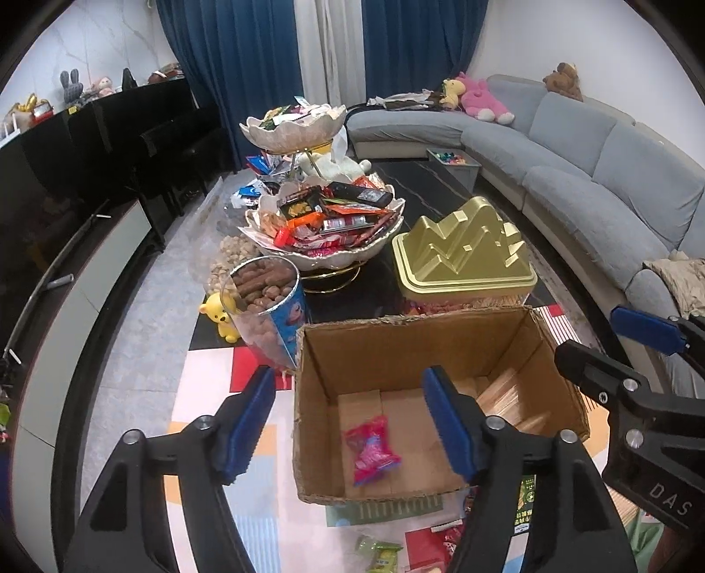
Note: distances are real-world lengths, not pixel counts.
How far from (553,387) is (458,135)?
1.83 m

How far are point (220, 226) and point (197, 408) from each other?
1.045 feet

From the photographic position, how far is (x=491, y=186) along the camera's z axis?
59.14 inches

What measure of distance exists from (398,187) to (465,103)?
6.009 ft

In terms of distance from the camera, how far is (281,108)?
0.40 meters

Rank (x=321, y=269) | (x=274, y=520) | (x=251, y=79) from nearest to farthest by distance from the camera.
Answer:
(x=274, y=520) → (x=321, y=269) → (x=251, y=79)

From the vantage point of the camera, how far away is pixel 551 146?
122.0cm

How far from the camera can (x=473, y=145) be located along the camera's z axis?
135.2cm

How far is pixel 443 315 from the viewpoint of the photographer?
23.8cm

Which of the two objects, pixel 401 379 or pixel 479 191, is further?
pixel 479 191

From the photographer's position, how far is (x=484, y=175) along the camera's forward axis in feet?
4.54

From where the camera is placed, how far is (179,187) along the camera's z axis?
159.6 centimetres

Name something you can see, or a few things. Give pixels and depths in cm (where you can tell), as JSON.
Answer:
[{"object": "gold mountain-shaped tin", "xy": [463, 256], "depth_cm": 31.4}, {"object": "grey sofa", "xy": [595, 185]}, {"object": "open cardboard box", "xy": [384, 335], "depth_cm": 24.8}, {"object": "pink hawthorn packet", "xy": [372, 450], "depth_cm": 26.7}]

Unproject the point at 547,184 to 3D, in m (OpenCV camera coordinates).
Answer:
(0.835, -0.485, 0.843)

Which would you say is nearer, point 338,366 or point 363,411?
point 338,366

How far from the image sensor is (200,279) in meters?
0.42

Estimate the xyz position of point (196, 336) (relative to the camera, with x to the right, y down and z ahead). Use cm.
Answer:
(-27.3, 6.6, 42.7)

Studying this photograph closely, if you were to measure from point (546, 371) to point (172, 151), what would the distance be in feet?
6.49
